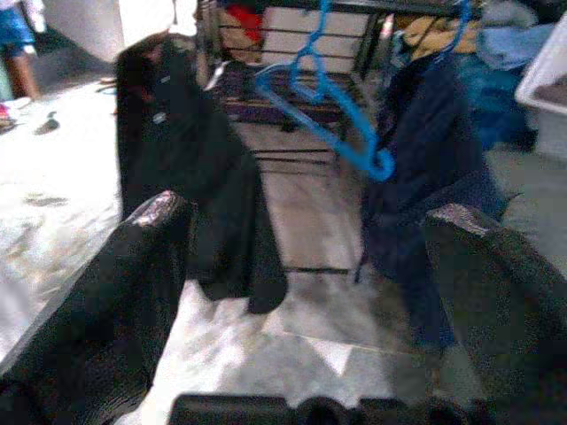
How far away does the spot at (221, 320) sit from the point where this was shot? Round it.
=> Approx. 100 centimeters
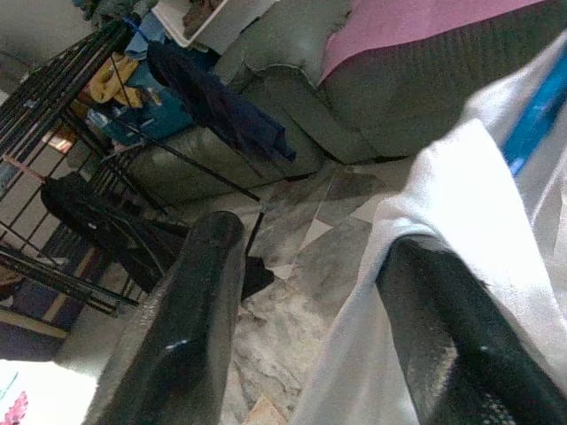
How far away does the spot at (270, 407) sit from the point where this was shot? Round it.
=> Approx. 97 centimeters
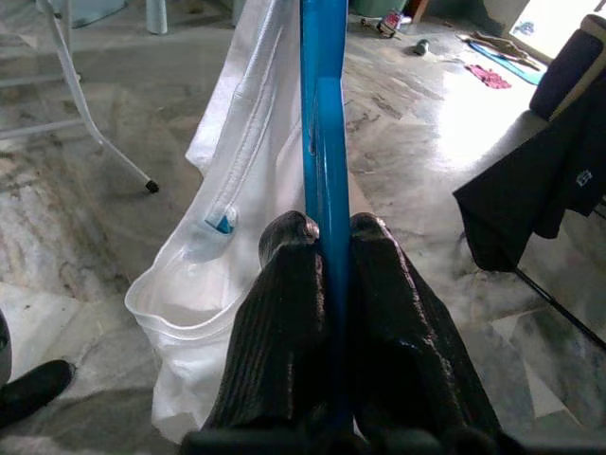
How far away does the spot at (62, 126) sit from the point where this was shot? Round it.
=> Approx. 94 centimeters
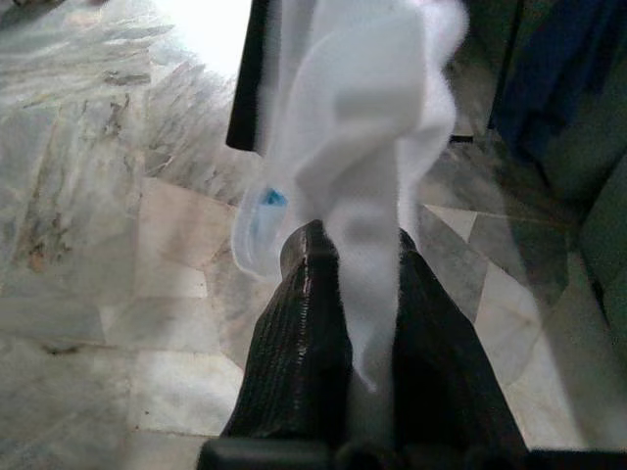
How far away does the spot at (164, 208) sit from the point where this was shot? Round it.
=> Approx. 103 centimeters
